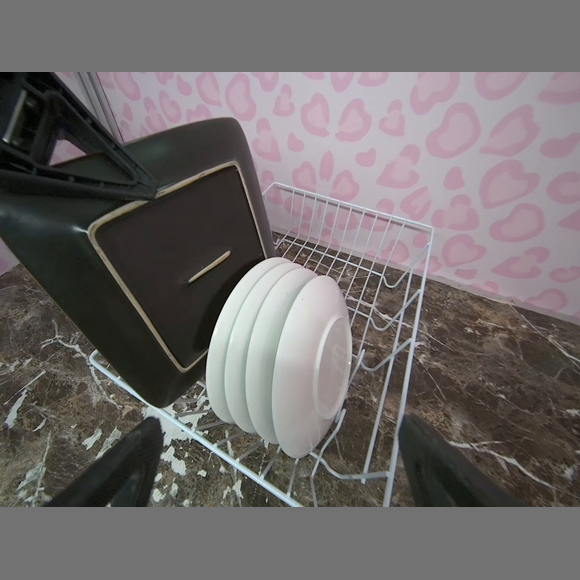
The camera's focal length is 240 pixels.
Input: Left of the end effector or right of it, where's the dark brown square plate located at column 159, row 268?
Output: Left
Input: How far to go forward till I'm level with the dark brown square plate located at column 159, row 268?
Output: ~0.119 m
